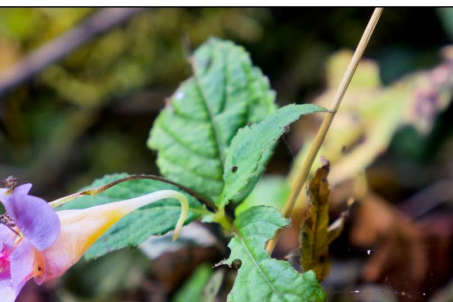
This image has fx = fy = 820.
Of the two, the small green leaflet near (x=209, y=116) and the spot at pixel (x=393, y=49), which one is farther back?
spot at pixel (x=393, y=49)
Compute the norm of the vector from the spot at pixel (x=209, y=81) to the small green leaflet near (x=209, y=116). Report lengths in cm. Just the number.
0.9
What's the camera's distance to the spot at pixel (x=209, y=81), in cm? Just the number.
17.7
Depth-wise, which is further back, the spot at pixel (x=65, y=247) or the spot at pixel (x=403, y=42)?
spot at pixel (x=403, y=42)
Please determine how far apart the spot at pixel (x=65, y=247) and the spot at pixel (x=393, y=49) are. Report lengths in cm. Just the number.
21.3
